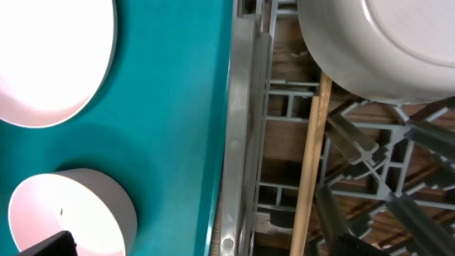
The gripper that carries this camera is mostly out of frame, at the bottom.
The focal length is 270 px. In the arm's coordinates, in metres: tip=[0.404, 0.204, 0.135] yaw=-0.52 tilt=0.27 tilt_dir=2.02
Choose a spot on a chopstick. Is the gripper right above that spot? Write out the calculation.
Chopstick: at (304, 190)
Where the gripper would land: (220, 199)
Error right in the picture ≈ 0.048 m
Error up in the picture ≈ -0.020 m, ignoring height (the point only appears above the landing spot because of the viewpoint)
Picture right, in the arm's axes = (cos(yaw), sin(yaw)) = (cos(-0.52), sin(-0.52)) = (0.868, -0.497)
Picture up, in the arm's axes = (-sin(yaw), cos(yaw)) = (0.497, 0.868)
Move = error right × picture right + error up × picture up = 0.048 × (0.868, -0.497) + (-0.020) × (0.497, 0.868) = (0.032, -0.041) m
Goal = tip + move = (0.404, 0.204) + (0.032, -0.041) = (0.436, 0.163) m
Distance to move = √(0.032² + (-0.041)²) = 0.052 m
Lined up (within 0.02 m)? 0.052 ≥ 0.02, so no
